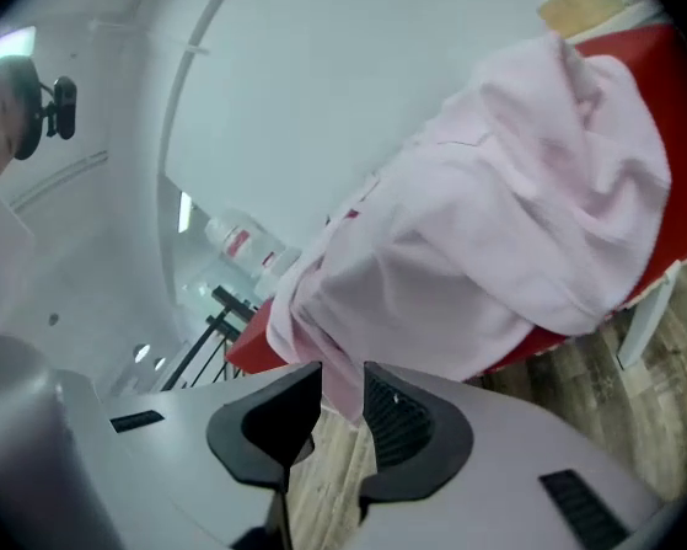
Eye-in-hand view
- depth of point (x=197, y=327) (m): 3.76
- point (x=186, y=326) depth value (m): 3.95
- more distant of point (x=263, y=272) / point (x=262, y=116): point (x=263, y=272)
- depth order point (x=289, y=247) vs point (x=337, y=177) - farther: point (x=289, y=247)
- estimated 3D distance, point (x=263, y=272) to point (x=262, y=116) (m): 0.85
- camera range to point (x=202, y=134) (m): 0.81
